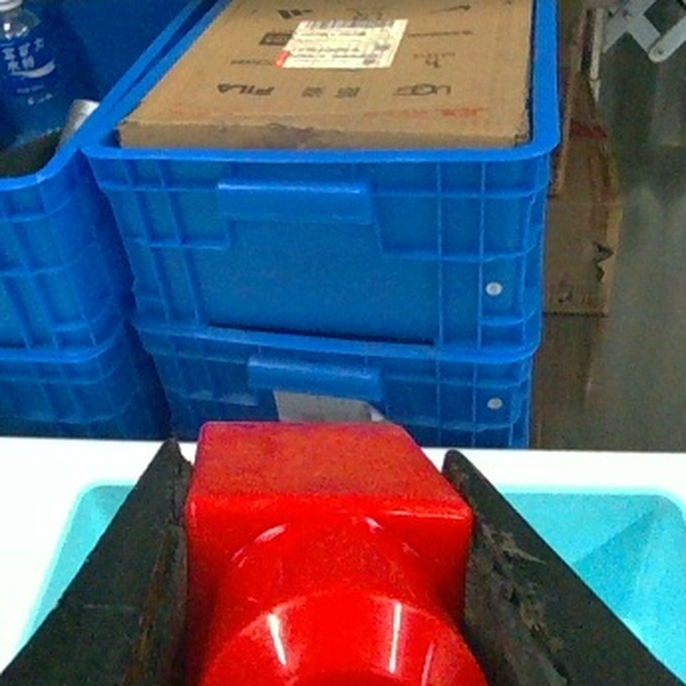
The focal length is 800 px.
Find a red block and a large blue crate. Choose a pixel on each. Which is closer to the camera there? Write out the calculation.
Red block: at (331, 533), depth ≈ 8.2 cm
Large blue crate: at (374, 245), depth ≈ 53.9 cm
Compare the depths: 8.2 < 53.9
Closer: red block
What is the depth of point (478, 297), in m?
0.541
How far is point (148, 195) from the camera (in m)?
0.567
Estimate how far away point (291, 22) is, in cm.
72.7
